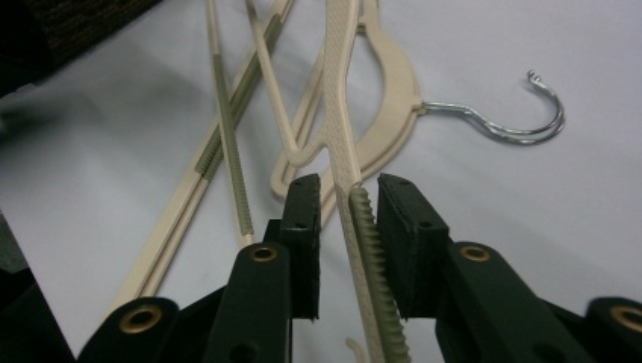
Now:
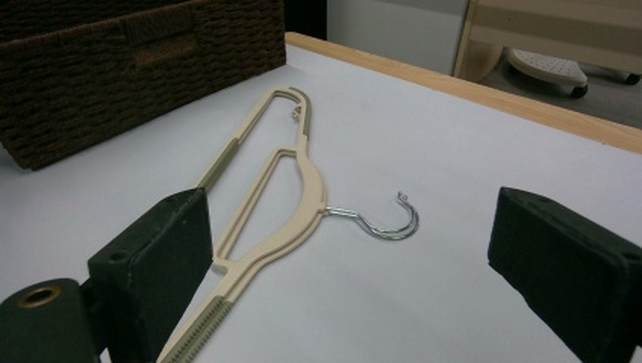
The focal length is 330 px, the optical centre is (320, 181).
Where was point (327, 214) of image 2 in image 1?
[424, 111]
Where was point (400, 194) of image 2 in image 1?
[531, 75]
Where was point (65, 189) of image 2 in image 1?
[79, 104]
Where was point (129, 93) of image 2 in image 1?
out of view
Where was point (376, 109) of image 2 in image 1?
out of view
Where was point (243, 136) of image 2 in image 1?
[285, 11]
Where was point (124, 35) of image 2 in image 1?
out of view
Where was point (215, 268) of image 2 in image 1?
[284, 196]
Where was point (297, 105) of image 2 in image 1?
out of view
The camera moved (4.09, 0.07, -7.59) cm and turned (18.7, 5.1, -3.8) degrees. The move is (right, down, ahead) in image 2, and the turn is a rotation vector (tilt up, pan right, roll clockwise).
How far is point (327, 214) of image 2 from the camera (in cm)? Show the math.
Same point in image 1: (424, 111)
Lens distortion: small
Corrected for the turn = (424, 111) rotated by (-18.7, -5.1, 3.8) degrees = (392, 226)
Disparity in x = 392 − 327 = 65 px
Pixels from centre = 392 − 320 = 72 px
Depth = (focal length × move right − pixels from centre × move ahead) ÷ disparity = (330 × 4.09 − 72 × (-7.59)) ÷ 65 = (1349.7 − (-546.48)) ÷ 65 = 1896.18 ÷ 65 = 29.2 cm
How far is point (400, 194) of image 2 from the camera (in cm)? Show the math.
Same point in image 1: (531, 75)
Lens distortion: small
Corrected for the turn = (531, 75) rotated by (-18.7, -5.1, 3.8) degrees = (487, 200)
Disparity in x = 487 − 400 = 87 px
Pixels from centre = 487 − 320 = 167 px
Depth = (focal length × move right − pixels from centre × move ahead) ÷ disparity = (330 × 4.09 − 167 × (-7.59)) ÷ 87 = (1349.7 − (-1267.53)) ÷ 87 = 2617.23 ÷ 87 = 30.1 cm
